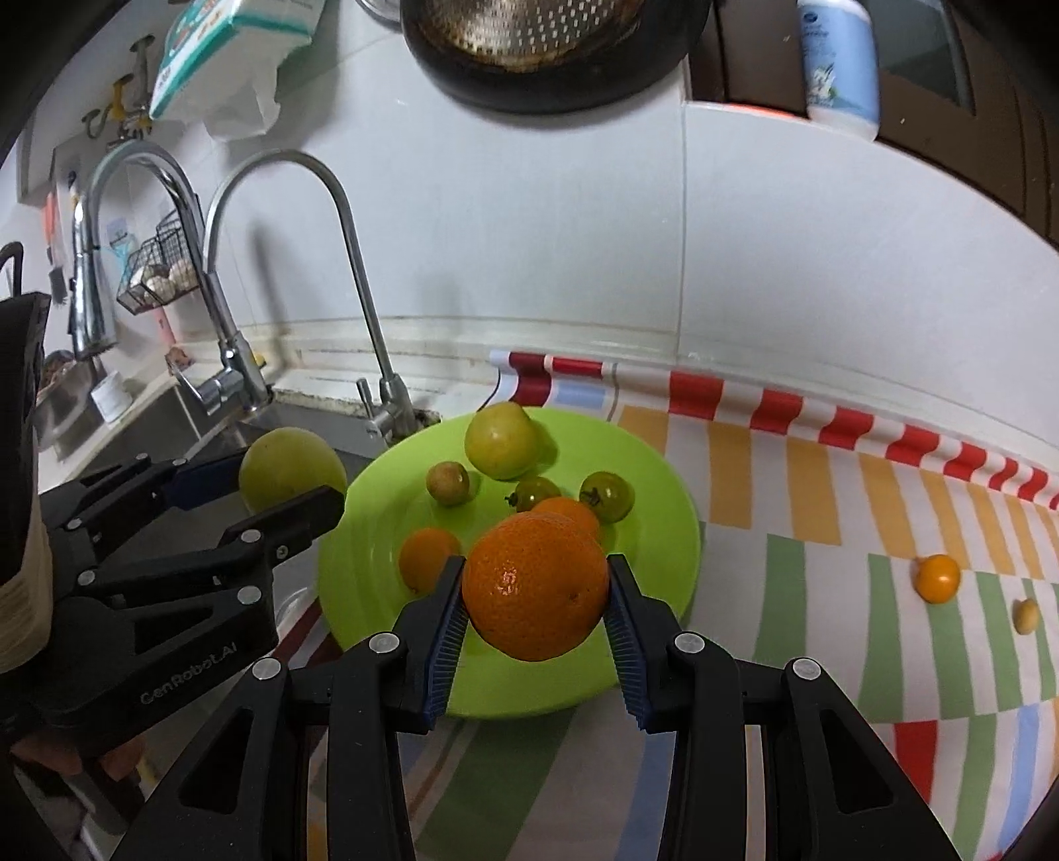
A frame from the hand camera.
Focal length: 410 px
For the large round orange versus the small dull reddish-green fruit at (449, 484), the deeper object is the small dull reddish-green fruit.
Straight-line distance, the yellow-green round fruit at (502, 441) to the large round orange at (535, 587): 0.162 meters.
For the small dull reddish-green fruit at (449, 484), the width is 0.027 meters.
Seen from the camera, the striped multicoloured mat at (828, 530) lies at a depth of 0.213 meters.
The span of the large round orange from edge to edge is 0.036 meters.
